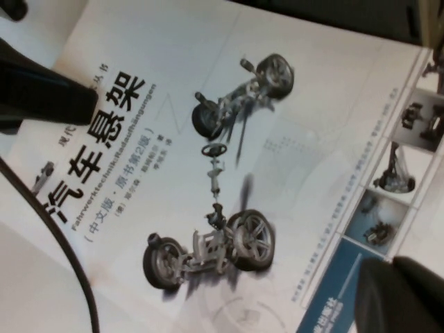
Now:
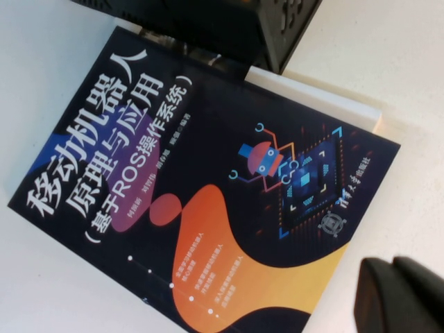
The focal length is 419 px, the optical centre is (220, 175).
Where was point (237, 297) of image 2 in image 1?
out of view
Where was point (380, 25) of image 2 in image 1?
out of view
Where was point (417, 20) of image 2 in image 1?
out of view
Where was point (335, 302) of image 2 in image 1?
out of view
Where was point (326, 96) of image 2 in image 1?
out of view
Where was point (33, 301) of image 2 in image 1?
out of view
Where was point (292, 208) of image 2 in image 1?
out of view
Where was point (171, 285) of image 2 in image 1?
out of view
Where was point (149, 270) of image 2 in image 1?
out of view
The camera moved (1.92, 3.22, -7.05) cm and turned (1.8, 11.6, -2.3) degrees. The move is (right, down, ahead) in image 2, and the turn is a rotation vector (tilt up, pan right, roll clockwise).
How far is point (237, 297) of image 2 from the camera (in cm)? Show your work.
Match in image 1: out of view, so can't triangulate
Estimated depth ≈ 27.2 cm
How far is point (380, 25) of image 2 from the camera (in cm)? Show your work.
Match in image 1: out of view, so can't triangulate
Estimated depth ≈ 32.4 cm
